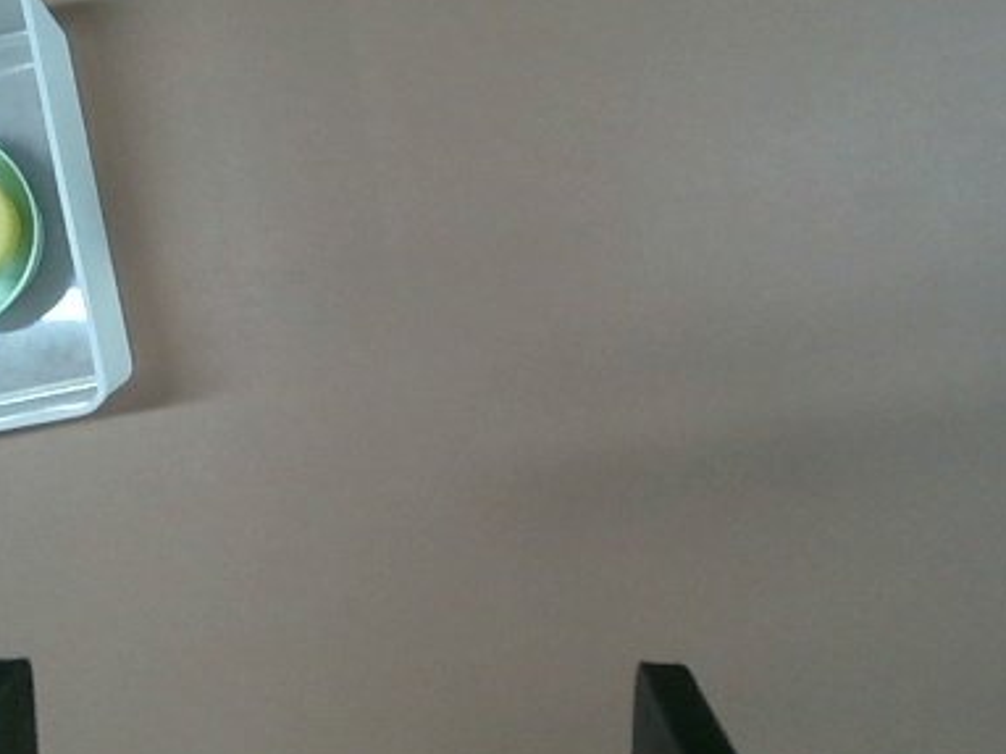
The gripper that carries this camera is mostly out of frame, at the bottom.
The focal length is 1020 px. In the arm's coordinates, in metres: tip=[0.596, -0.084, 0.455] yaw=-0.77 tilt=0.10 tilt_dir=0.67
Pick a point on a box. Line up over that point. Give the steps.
Box: at (64, 182)
Going straight down, the gripper lands at: (375, 448)
Offset right in the image ≈ -0.157 m
Offset up in the image ≈ 0.149 m
Image right, in the arm's axes = (cos(yaw), sin(yaw)) = (cos(-0.77), sin(-0.77)) = (0.718, -0.696)
Image up, in the arm's axes = (-sin(yaw), cos(yaw)) = (0.696, 0.718)
Move = offset right * image right + offset up * image up = -0.157 * (0.718, -0.696) + 0.149 * (0.696, 0.718) = (-0.009, 0.216) m
Target = tip + move = (0.596, -0.084) + (-0.009, 0.216) = (0.587, 0.132) m
Distance to move = sqrt((-0.009)^2 + 0.216^2) = 0.216 m
Lined up before the move (within 0.02 m)? 0.216 >= 0.02, so no
